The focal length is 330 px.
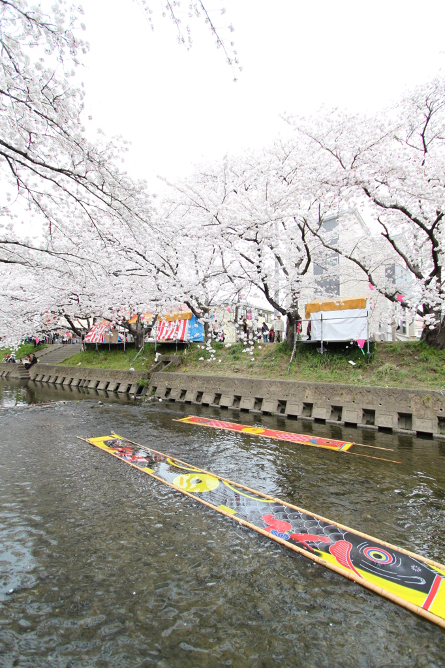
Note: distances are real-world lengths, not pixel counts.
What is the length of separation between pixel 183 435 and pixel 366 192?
10111 millimetres

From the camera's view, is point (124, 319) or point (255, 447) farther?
point (124, 319)

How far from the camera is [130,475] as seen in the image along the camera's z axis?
19.9 ft

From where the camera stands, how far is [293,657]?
7.82ft

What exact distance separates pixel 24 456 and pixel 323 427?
8.18 metres

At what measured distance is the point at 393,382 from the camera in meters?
11.0

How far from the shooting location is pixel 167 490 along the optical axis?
17.4 ft

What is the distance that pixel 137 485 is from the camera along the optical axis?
219 inches

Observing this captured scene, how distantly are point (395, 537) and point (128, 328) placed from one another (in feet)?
62.7

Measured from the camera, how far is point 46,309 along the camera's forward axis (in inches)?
863

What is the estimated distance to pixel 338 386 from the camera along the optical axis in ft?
36.9

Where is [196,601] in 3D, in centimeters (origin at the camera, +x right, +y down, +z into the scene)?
(-23, 236, 292)

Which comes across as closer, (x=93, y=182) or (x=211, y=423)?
(x=93, y=182)

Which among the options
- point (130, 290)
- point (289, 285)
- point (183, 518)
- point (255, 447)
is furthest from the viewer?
point (130, 290)

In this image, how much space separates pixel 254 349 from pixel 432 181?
9730 millimetres

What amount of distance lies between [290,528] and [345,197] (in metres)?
10.9

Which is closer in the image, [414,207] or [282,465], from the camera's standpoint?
[282,465]

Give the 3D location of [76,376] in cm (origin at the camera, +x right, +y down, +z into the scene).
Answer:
(-1048, 307, 2372)

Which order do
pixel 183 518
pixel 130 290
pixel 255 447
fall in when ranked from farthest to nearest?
pixel 130 290 → pixel 255 447 → pixel 183 518

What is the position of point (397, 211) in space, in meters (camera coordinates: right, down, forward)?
(6.33, -4.46, 11.97)

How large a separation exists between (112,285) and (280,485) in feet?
44.0

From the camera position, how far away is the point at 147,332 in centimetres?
2403

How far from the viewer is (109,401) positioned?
15.9 meters
